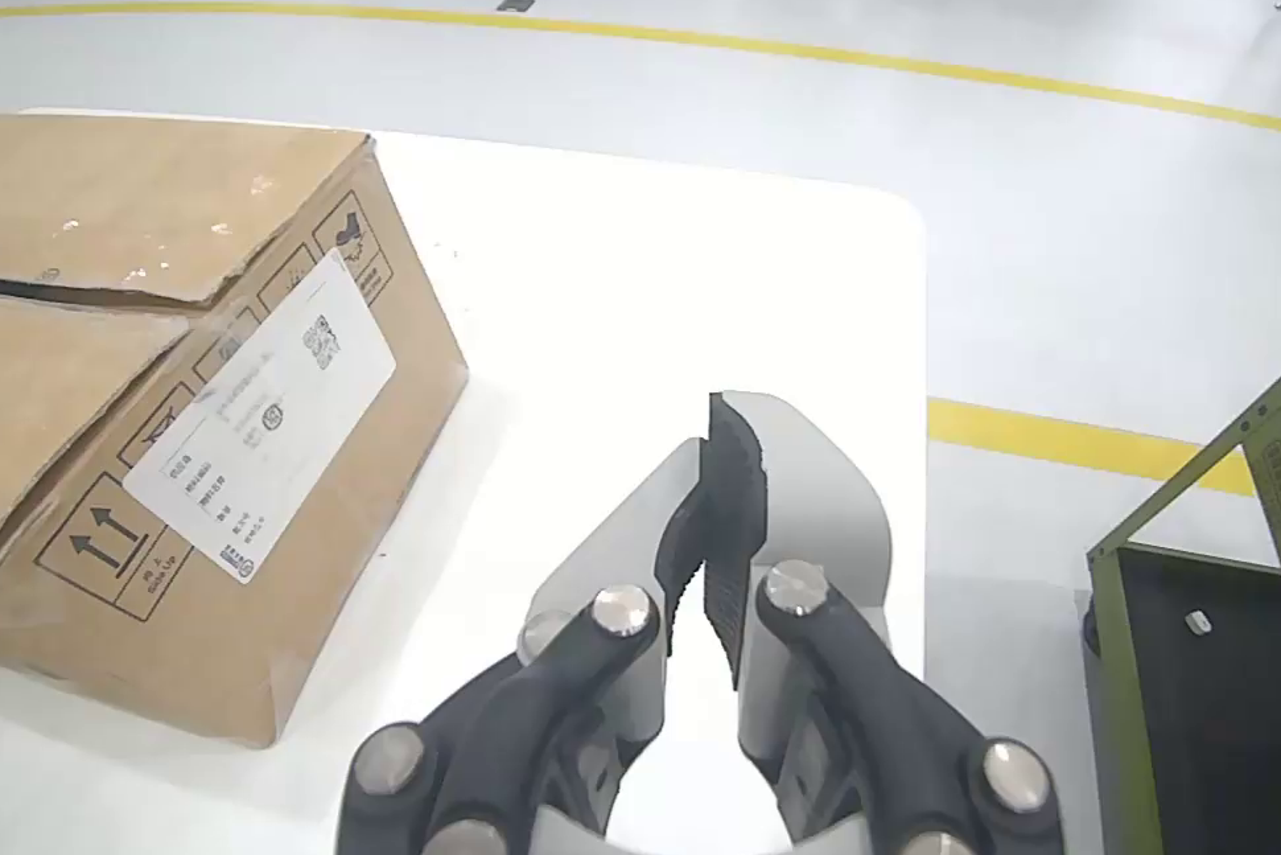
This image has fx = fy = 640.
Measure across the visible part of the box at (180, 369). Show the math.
True span ≈ 24.9 cm
Endpoints: (180, 120), (180, 724)
Span in the image = 724 - 120 = 604 px
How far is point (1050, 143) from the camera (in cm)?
172.7
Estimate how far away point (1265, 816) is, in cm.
72.1
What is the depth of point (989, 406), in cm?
122.0
